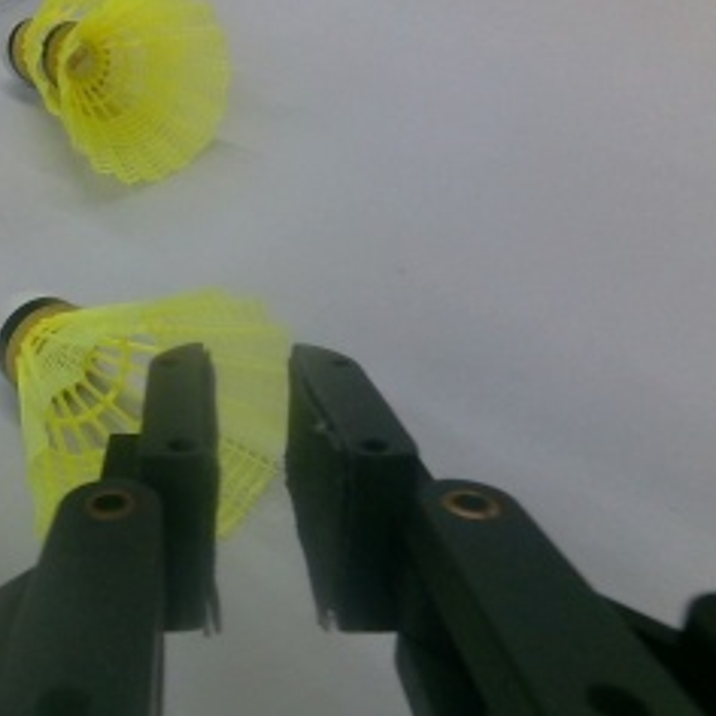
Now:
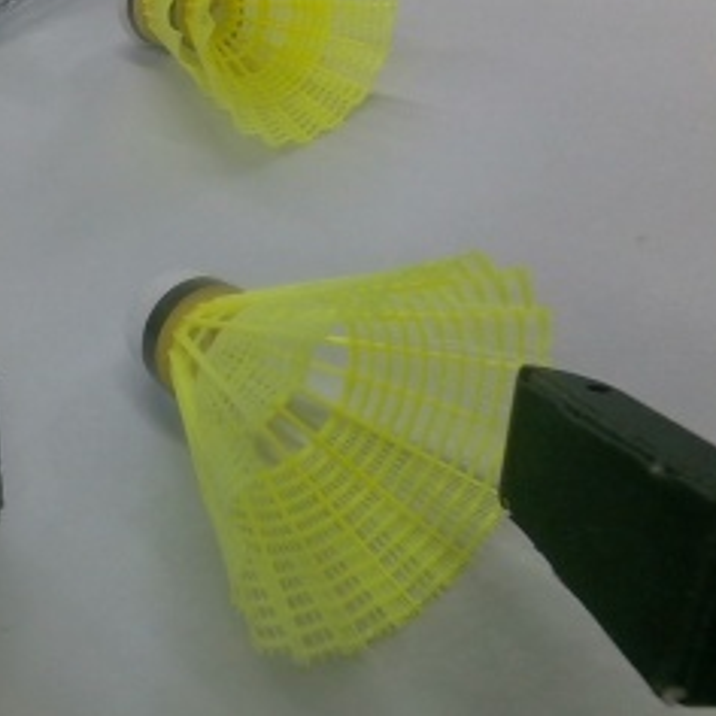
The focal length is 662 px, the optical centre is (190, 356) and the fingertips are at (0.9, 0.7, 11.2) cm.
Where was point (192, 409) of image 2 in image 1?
[25, 403]
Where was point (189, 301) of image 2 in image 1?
[35, 317]
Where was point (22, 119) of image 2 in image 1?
out of view
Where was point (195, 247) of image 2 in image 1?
[53, 270]
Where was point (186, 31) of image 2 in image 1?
[55, 79]
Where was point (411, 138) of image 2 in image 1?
[242, 180]
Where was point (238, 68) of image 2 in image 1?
[102, 112]
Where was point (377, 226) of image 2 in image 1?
[206, 254]
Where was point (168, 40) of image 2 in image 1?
[40, 85]
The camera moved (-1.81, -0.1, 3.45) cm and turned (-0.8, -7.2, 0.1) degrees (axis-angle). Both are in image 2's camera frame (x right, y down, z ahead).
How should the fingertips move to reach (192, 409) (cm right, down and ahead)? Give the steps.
Match in image 1: (25, 403)
Lens distortion: small
Corrected for the turn = (25, 403) rotated by (0.8, 7.2, -0.1) degrees = (111, 393)
Disparity in x = 111 − 192 = -81 px
Pixels from centre = 111 − 190 = -79 px
Depth = (focal length × move right − pixels from centre × move ahead) ÷ disparity = (662 × (-1.81) − (-79) × 3.45) ÷ (-81) = (-1198.22 − (-272.55)) ÷ (-81) = -925.67 ÷ (-81) = 11.4 cm
Right of the camera = (x − centre x) × depth ÷ focal length = (192 − 190) × 11.4 ÷ 662 = 0.0 cm
Down from the camera = (y − centre y) × depth ÷ focal length = (409 − 356) × 11.4 ÷ 662 = 0.9 cm
From the fingertips = (right, down, depth) − fingertips = (0.0, 0.9, 11.4) − (0.9, 0.7, 11.2) = (-0.9, 0.2, 0.2) cm
Between the fingers? yes
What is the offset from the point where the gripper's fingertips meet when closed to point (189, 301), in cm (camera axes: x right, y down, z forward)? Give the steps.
Match in image 1: (35, 317)
Lens distortion: small
Corrected for the turn = (35, 317) rotated by (0.8, 7.2, -0.1) degrees = (121, 309)
Disparity in x = 121 − 189 = -68 px
Pixels from centre = 121 − 190 = -69 px
Depth = (focal length × move right − pixels from centre × move ahead) ÷ disparity = (662 × (-1.81) − (-69) × 3.45) ÷ (-68) = (-1198.22 − (-238.05)) ÷ (-68) = -960.17 ÷ (-68) = 14.1 cm
Right of the camera = (x − centre x) × depth ÷ focal length = (189 − 190) × 14.1 ÷ 662 = 0.0 cm
Down from the camera = (y − centre y) × depth ÷ focal length = (301 − 356) × 14.1 ÷ 662 = -1.2 cm
From the fingertips = (right, down, depth) − fingertips = (0.0, -1.2, 14.1) − (0.9, 0.7, 11.2) = (-0.9, -1.9, 2.9) cm
Between the fingers? no
